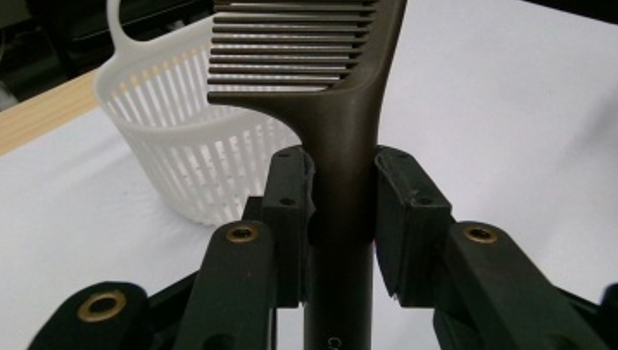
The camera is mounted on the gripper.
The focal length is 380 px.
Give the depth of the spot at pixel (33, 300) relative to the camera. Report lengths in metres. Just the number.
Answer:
0.210
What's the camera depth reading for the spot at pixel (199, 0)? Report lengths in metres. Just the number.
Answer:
1.029
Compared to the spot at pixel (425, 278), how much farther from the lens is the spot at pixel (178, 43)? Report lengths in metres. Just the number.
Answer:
0.146
